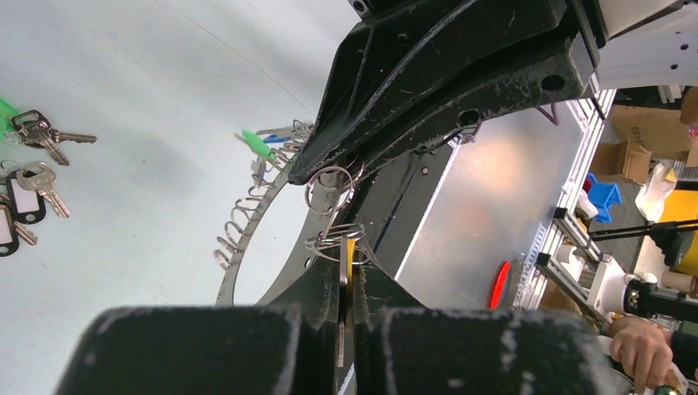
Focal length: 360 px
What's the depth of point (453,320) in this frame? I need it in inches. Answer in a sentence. The range from the camera to point (453,320) is 1.3 inches.
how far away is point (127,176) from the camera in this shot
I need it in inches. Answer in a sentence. Point (127,176) is at a depth of 14.0 inches.
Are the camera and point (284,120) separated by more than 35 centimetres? Yes.
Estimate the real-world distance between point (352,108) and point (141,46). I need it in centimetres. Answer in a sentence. The actual distance between point (352,108) and point (141,46) is close to 30.8 centimetres.
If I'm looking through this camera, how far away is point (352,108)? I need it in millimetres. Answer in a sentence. Point (352,108) lies at roughly 158 millimetres from the camera.
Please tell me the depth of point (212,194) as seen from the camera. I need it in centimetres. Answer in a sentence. Along the camera's viewing axis, point (212,194) is 40.4 centimetres out.
